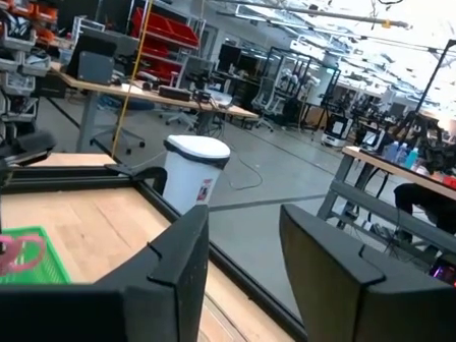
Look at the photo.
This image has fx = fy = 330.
how much left or right till im lined up with the pink scissors at (0,265)
I need it in cm. Reply in plain English.
Close to 21.8 cm to the left.

gripper cam: up or down to line up with the pink scissors at (0,265)? Reply in plain English.
Go down to aim at the pink scissors at (0,265).

